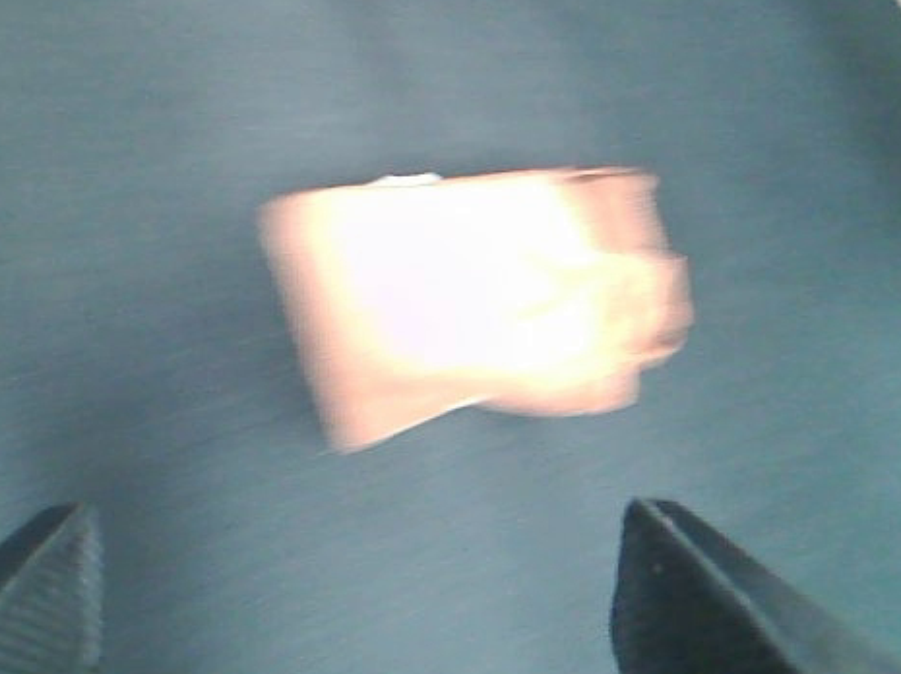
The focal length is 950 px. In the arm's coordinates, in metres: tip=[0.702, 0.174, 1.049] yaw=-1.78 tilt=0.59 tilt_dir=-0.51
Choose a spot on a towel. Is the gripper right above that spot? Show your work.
Towel: at (481, 303)
Going straight down, the gripper lands at: (203, 528)
Offset right in the picture ≈ 0.127 m
Offset up in the picture ≈ 0.107 m
Picture right, in the arm's axes = (cos(yaw), sin(yaw)) = (cos(-1.78), sin(-1.78)) = (-0.208, -0.978)
Picture up, in the arm's axes = (-sin(yaw), cos(yaw)) = (0.978, -0.208)
Move = offset right × picture right + offset up × picture up = 0.127 × (-0.208, -0.978) + 0.107 × (0.978, -0.208) = (0.078, -0.146) m
Target = tip + move = (0.702, 0.174) + (0.078, -0.146) = (0.780, 0.028) m
Distance to move = √(0.078² + (-0.146)²) = 0.166 m
Lined up (within 0.02 m)? 0.166 ≥ 0.02, so no
